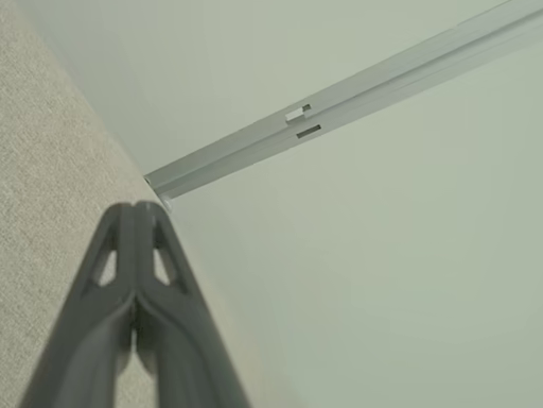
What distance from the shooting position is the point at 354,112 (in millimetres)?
780

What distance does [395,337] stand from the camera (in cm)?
103.3

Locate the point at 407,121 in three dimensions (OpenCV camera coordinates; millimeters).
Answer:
(182, -116, 802)

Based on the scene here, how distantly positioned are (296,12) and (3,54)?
45.2 centimetres

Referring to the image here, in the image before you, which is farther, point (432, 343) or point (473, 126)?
point (432, 343)

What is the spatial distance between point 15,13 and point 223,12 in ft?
1.18

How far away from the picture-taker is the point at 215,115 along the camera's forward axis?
29.76 inches

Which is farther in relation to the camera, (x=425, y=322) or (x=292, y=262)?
(x=425, y=322)

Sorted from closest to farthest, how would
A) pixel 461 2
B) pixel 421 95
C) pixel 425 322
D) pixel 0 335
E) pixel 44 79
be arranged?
pixel 0 335
pixel 44 79
pixel 461 2
pixel 421 95
pixel 425 322

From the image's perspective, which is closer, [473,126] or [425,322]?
[473,126]

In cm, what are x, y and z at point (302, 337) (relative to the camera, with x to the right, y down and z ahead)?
(5.4, 24.7, 102.5)

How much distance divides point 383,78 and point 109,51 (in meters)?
0.37

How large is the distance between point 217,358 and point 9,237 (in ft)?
0.71

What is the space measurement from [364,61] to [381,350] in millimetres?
558

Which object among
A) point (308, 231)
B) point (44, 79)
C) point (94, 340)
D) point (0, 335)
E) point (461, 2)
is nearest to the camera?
point (94, 340)

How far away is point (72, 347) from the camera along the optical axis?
64 millimetres

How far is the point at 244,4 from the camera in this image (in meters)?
0.68

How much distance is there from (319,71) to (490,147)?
0.889ft

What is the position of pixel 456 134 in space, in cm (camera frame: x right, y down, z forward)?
(24.9, -9.9, 82.0)

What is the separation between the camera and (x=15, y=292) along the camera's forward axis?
0.770 feet

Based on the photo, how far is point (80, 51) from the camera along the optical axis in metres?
0.68

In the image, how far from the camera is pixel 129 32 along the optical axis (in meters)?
0.67

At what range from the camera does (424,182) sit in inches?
33.74
